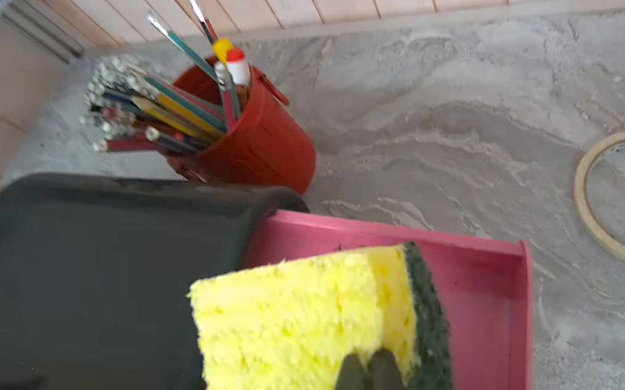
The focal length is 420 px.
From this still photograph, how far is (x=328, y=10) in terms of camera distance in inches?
19.64

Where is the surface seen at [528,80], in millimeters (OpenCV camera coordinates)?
(193, -95, 338)

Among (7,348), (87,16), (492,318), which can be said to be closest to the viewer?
(492,318)

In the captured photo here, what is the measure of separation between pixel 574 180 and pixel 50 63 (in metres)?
0.808

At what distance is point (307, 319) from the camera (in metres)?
0.100

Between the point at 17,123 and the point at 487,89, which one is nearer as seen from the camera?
the point at 487,89

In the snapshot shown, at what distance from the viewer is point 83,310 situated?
211 millimetres

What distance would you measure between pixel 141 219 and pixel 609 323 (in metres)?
0.286

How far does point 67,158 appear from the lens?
2.057 feet

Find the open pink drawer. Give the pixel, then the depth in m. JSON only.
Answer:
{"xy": [498, 321], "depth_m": 0.181}

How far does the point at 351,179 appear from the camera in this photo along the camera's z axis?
0.389 m

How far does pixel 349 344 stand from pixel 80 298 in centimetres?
16.5

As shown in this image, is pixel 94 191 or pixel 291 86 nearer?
pixel 94 191

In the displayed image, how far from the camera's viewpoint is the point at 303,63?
478 millimetres

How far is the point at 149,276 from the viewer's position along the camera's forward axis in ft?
0.657

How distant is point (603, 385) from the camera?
0.249 metres

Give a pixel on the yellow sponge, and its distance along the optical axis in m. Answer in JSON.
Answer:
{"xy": [290, 339], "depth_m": 0.101}

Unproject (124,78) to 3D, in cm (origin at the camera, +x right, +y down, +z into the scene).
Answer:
(-11.9, -7.2, 28.0)

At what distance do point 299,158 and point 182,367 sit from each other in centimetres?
23.2
